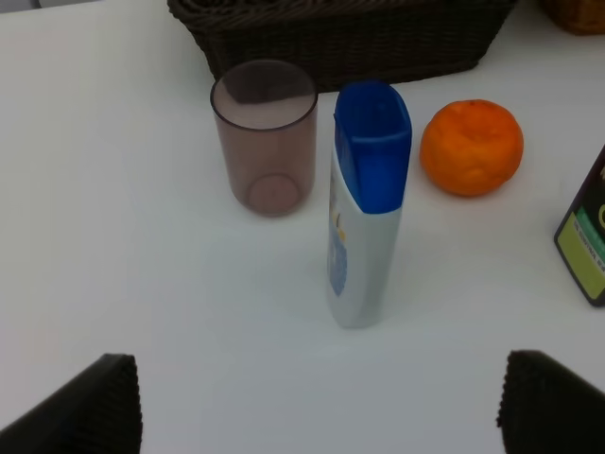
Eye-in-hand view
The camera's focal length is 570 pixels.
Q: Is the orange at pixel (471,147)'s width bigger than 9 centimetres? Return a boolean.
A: false
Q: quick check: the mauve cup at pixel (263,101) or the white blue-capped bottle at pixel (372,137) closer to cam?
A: the white blue-capped bottle
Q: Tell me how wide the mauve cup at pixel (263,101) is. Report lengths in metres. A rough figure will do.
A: ~0.06 metres
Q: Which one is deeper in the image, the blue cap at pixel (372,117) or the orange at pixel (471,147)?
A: the orange
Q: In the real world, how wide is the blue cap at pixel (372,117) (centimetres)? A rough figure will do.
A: ~4 centimetres
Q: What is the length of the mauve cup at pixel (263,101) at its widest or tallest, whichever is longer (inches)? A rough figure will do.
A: ~4 inches
